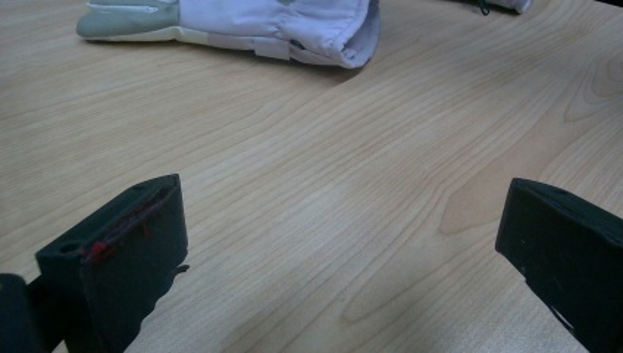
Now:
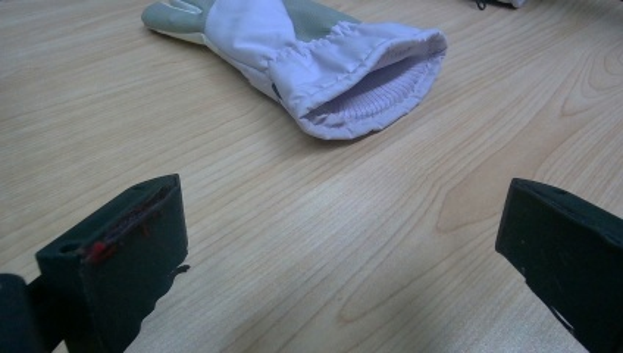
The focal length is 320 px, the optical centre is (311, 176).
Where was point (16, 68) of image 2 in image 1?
[23, 65]
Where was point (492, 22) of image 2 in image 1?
[496, 28]
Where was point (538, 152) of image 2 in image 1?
[541, 156]
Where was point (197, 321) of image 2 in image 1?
[201, 319]
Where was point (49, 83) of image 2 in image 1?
[55, 80]
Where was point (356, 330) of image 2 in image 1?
[359, 331]
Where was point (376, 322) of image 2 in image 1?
[380, 324]
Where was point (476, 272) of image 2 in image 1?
[479, 275]
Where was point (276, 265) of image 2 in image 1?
[280, 265]
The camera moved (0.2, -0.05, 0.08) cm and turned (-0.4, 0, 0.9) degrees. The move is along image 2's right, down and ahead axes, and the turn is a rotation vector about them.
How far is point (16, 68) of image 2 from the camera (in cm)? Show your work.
In image 1: (23, 65)
Lens distortion: small
Corrected for the turn = (23, 65) rotated by (0.4, 0, -0.9) degrees = (21, 67)
Disparity in x = 21 - 16 = 5 px, too small to triangulate
Estimated depth ~ 24.2 cm
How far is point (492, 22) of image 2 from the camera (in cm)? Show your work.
In image 1: (496, 28)
Lens distortion: small
Corrected for the turn = (496, 28) rotated by (0.4, 0, -0.9) degrees = (494, 22)
Disparity in x = 494 - 492 = 2 px, too small to triangulate
Estimated depth ~ 28.6 cm
